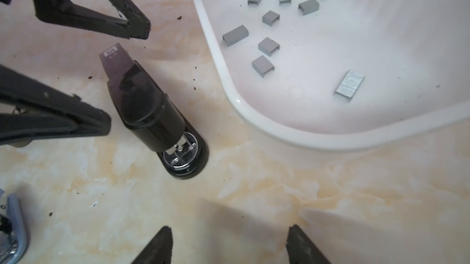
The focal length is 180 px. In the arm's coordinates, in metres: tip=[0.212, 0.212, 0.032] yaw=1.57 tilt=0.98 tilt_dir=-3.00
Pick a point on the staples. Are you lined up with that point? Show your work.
Staples: at (264, 65)
Going straight down, the gripper lands at: (235, 236)
Gap right in the image: about 0.033 m
Gap up in the image: about 0.131 m
Image right, in the arm's axes = (cos(yaw), sin(yaw)) = (cos(1.57), sin(1.57)) = (0.001, 1.000)
Image up, in the arm's axes = (-sin(yaw), cos(yaw)) = (-1.000, 0.001)
Move = gap right * image right + gap up * image up = 0.033 * (0.001, 1.000) + 0.131 * (-1.000, 0.001) = (-0.131, 0.033) m
Target = tip + move = (0.212, 0.212) + (-0.131, 0.033) = (0.081, 0.245) m
Length of the move = sqrt((-0.131)^2 + 0.033^2) = 0.135 m
Lined up (within 0.02 m)? 0.135 >= 0.02, so no
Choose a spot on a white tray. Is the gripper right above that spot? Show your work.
White tray: at (334, 145)
Going straight down, the gripper lands at: (235, 236)
Gap right in the image: about 0.049 m
Gap up in the image: about 0.027 m
Image right, in the arm's axes = (cos(yaw), sin(yaw)) = (cos(1.57), sin(1.57)) = (0.001, 1.000)
Image up, in the arm's axes = (-sin(yaw), cos(yaw)) = (-1.000, 0.001)
Move = gap right * image right + gap up * image up = 0.049 * (0.001, 1.000) + 0.027 * (-1.000, 0.001) = (-0.027, 0.049) m
Target = tip + move = (0.212, 0.212) + (-0.027, 0.049) = (0.185, 0.261) m
Length of the move = sqrt((-0.027)^2 + 0.049^2) = 0.056 m
Lined up (within 0.02 m)? 0.056 >= 0.02, so no
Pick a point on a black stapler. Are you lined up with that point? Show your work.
Black stapler: at (147, 110)
Going straight down, the gripper lands at: (235, 236)
Gap right in the image: about -0.034 m
Gap up in the image: about 0.055 m
Image right, in the arm's axes = (cos(yaw), sin(yaw)) = (cos(1.57), sin(1.57)) = (0.001, 1.000)
Image up, in the arm's axes = (-sin(yaw), cos(yaw)) = (-1.000, 0.001)
Move = gap right * image right + gap up * image up = -0.034 * (0.001, 1.000) + 0.055 * (-1.000, 0.001) = (-0.055, -0.034) m
Target = tip + move = (0.212, 0.212) + (-0.055, -0.034) = (0.157, 0.178) m
Length of the move = sqrt((-0.055)^2 + (-0.034)^2) = 0.065 m
Lined up (within 0.02 m)? 0.065 >= 0.02, so no
